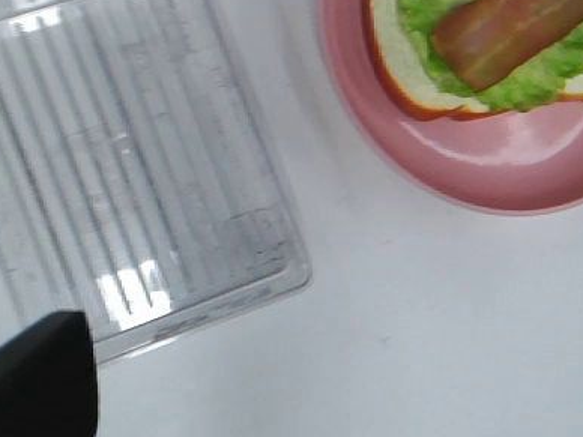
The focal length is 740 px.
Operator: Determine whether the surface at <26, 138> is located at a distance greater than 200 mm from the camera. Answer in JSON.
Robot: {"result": true}
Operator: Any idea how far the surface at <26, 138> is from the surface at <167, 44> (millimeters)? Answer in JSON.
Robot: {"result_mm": 87}
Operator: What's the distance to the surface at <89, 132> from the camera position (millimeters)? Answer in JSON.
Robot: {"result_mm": 396}
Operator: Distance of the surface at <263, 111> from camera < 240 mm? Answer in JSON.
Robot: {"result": false}
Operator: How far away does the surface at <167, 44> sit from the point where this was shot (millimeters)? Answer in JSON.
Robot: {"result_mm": 399}
